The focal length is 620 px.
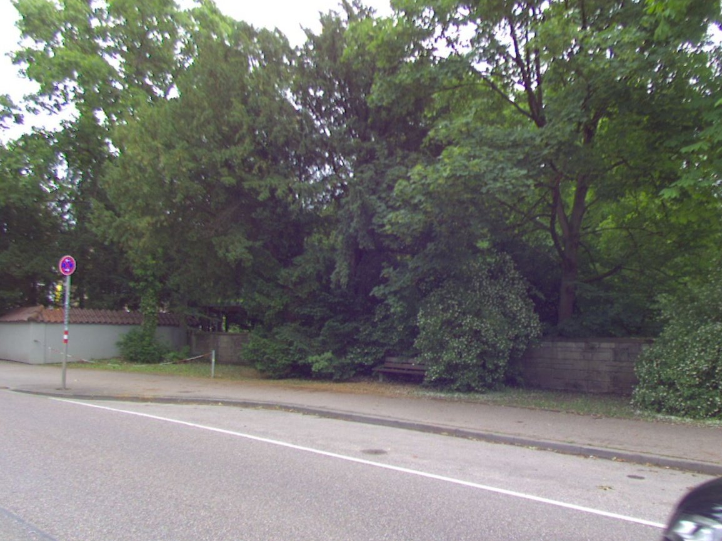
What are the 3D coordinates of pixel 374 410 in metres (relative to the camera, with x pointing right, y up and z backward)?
(0.26, -2.55, -11.64)

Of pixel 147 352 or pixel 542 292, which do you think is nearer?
pixel 542 292

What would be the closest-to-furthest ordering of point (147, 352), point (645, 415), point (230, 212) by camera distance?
1. point (645, 415)
2. point (230, 212)
3. point (147, 352)

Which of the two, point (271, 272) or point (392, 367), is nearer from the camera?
point (392, 367)

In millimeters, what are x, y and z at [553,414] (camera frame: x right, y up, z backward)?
(3510, -2545, -11031)

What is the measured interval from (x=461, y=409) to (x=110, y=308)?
18.9 meters

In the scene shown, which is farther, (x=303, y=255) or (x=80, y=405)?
(x=303, y=255)

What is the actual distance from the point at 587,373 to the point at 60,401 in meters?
11.6

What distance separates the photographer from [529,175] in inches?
426

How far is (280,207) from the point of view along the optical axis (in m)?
19.1

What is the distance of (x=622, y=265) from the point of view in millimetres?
17108

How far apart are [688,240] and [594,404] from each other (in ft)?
20.4

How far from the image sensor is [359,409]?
455 inches

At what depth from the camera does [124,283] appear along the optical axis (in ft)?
85.4

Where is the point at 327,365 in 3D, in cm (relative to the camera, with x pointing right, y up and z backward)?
(-86, -242, -1626)

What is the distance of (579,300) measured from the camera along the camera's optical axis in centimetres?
1674

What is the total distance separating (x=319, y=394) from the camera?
1412 centimetres

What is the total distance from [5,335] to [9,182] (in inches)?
224

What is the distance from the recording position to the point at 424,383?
603 inches

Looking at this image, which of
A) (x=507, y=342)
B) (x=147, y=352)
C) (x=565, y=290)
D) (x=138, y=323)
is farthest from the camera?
(x=138, y=323)

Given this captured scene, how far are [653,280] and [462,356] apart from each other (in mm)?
6795

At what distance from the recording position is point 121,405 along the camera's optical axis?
1269 cm

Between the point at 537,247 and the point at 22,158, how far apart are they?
1683 cm
